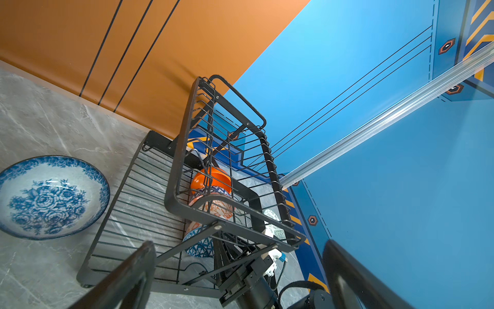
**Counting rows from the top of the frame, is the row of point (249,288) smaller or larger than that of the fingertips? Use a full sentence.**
The row number is larger for point (249,288).

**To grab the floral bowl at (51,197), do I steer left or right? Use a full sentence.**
The lateral correction needed for the floral bowl is to the left.

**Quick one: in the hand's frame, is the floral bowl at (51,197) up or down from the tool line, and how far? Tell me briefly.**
Go 93mm down.

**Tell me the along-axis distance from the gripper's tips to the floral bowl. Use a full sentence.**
In the gripper's forward direction, the gap from the tips to the floral bowl measures 152mm.

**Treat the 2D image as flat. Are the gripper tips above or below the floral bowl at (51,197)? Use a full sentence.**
In the 2D image, the gripper tips are below the floral bowl at (51,197).

